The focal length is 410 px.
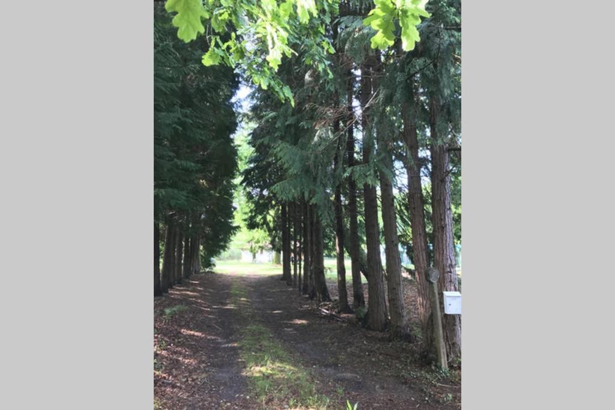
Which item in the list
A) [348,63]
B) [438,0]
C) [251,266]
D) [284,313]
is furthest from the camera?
[251,266]

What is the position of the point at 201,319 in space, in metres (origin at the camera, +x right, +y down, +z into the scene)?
(-3.20, 3.44, 12.48)

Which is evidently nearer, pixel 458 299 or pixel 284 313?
pixel 458 299

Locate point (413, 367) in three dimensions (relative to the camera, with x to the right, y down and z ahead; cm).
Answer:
(188, 289, 736)

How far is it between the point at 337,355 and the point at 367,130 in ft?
15.1

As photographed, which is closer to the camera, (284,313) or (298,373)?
(298,373)

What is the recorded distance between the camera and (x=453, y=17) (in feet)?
19.6

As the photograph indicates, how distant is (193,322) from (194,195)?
3.91 m

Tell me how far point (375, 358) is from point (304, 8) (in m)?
6.63

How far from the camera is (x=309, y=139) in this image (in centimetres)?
1016

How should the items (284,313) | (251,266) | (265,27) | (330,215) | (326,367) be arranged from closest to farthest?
(265,27)
(326,367)
(330,215)
(284,313)
(251,266)

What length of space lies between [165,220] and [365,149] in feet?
26.0

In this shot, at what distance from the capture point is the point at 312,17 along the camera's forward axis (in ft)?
20.9

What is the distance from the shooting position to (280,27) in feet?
14.5

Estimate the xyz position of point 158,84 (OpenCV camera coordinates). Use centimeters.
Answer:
(-304, -244, 842)

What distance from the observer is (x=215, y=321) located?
12398 mm

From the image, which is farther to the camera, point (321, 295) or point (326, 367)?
point (321, 295)

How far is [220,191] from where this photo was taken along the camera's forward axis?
1959cm

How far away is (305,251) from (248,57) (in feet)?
49.5

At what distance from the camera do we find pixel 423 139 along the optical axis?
318 inches

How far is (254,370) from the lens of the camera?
23.8ft

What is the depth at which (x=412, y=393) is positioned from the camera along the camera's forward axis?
6227mm

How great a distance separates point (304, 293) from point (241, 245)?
140 ft
